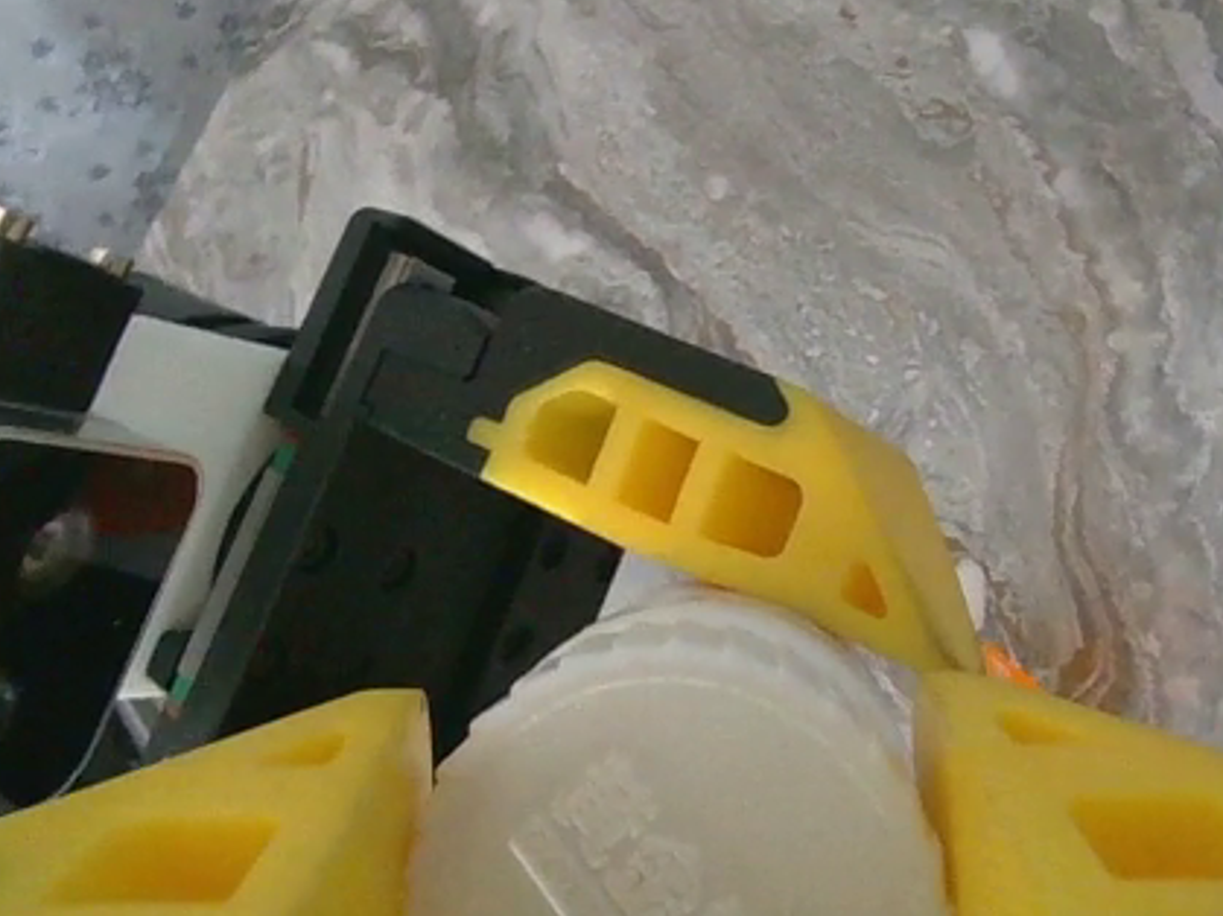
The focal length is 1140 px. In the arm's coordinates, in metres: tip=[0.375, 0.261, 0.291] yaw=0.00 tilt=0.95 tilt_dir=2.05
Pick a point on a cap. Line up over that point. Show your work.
Cap: at (684, 829)
Spot straight below the gripper: (670, 736)
Error right in the image: about 0.007 m
Error up in the image: about -0.006 m
Image right, in the arm's axes = (cos(yaw), sin(yaw)) = (cos(0.00), sin(0.00)) = (1.000, 0.000)
Image up, in the arm's axes = (-sin(yaw), cos(yaw)) = (0.000, 1.000)
Move = error right * image right + error up * image up = 0.007 * (1.000, 0.000) + (-0.006) * (0.000, 1.000) = (0.007, -0.006) m
Goal = tip + move = (0.375, 0.261) + (0.007, -0.006) = (0.382, 0.255) m
Distance to move = sqrt(0.007^2 + (-0.006)^2) = 0.009 m
Lined up to begin with (within 0.02 m)? 0.009 < 0.02, so yes
